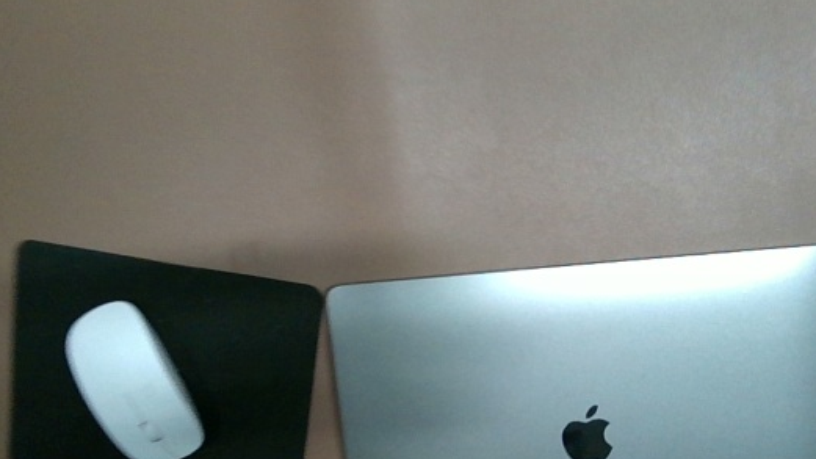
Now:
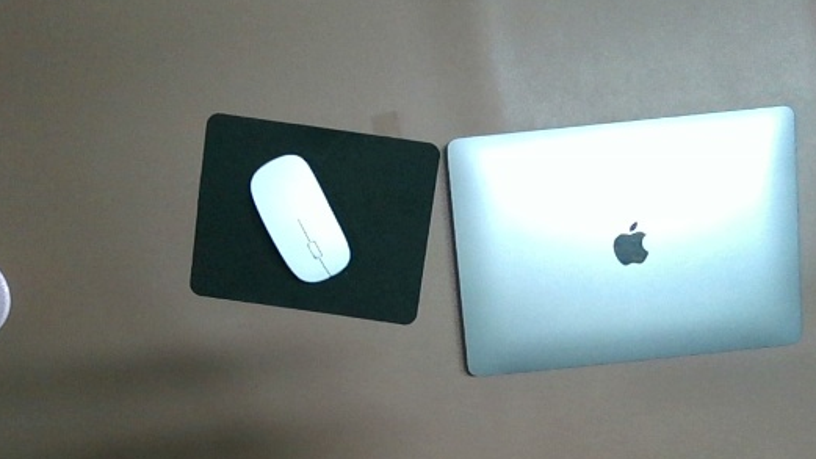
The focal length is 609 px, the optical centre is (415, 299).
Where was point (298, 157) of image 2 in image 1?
[129, 304]
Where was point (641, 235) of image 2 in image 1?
[602, 424]
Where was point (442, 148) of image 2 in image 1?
[324, 293]
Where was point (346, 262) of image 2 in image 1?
[198, 443]
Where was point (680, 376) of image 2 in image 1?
out of view
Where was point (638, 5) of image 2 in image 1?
[608, 93]
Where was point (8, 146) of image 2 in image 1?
out of view
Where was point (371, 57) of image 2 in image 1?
[227, 166]
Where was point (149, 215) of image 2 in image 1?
out of view
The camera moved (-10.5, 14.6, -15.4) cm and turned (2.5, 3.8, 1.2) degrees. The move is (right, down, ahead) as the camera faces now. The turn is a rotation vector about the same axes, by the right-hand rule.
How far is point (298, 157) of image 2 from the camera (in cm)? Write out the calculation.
In image 1: (129, 304)
Lens distortion: small
Without the rotation = (129, 304) rotated by (-2.5, -3.8, -1.2) degrees = (78, 338)
Disparity in x = 78 - 298 = -220 px
Pixels from centre = 78 - 415 = -337 px
Depth = (focal length · move right - pixels from centre · move ahead) / disparity = (609 · (-10.5) - (-337) · (-15.4)) / (-220) = (-6394.5 - 5189.8) / (-220) = -11584.3 / (-220) = 52.7 cm
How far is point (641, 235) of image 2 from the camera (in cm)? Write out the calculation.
In image 1: (602, 424)
Lens distortion: small
Without the rotation = (602, 424) rotated by (-2.5, -3.8, -1.2) degrees = (563, 446)
Disparity in y = 446 - 235 = 211 px
Pixels from centre = 446 - 299 = 147 px
Depth = (focal length · move down - pixels from centre · move ahead) / disparity = (609 · 14.6 - 147 · (-15.4)) / 211 = (8891.4 - (-2263.8)) / 211 = 11155.2 / 211 = 52.9 cm
